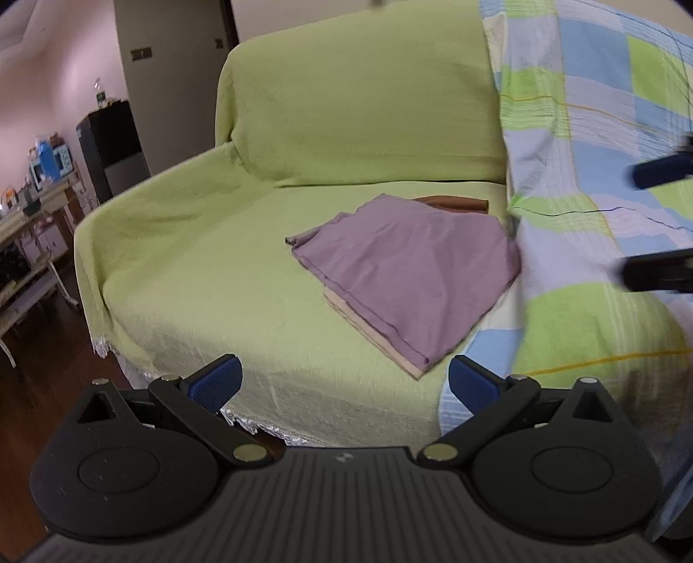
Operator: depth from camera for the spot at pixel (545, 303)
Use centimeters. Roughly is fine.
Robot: 23 cm
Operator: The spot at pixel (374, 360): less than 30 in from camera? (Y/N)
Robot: Y
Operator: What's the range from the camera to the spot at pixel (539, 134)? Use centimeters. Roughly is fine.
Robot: 45 cm
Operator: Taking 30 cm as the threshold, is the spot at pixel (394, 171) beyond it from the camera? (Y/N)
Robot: Y
